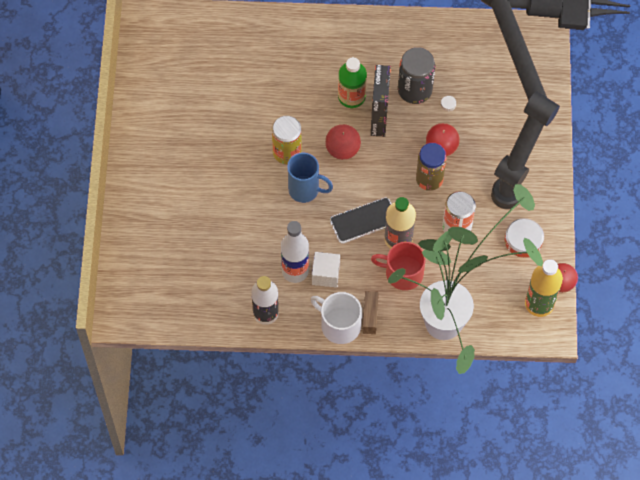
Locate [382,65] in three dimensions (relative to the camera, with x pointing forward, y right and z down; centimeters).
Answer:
(419.9, 14.1, -39.2)

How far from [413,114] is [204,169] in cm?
50.2

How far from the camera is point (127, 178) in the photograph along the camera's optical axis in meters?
4.27

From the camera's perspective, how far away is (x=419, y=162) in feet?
13.66

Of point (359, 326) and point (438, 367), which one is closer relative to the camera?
point (359, 326)

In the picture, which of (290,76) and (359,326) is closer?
(359,326)

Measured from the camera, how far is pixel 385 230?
4153 mm

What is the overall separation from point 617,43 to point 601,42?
0.149ft

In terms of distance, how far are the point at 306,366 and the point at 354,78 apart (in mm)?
975

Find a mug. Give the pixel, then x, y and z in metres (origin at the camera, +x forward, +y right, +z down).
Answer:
(339,317), at (4.122, 0.043, 0.171)

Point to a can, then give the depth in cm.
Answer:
(286, 138), 417.2 cm

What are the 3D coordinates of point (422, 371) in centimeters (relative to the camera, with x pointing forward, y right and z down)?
(490.1, 26.9, 34.5)

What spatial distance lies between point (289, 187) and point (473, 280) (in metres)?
0.46

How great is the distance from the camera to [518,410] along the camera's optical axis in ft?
15.93

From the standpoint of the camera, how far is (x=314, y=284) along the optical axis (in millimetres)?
4153

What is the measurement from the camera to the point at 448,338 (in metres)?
4.09

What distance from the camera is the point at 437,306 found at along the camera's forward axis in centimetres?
388.7

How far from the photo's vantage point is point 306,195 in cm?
420.8

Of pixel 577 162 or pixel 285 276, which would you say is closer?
pixel 285 276
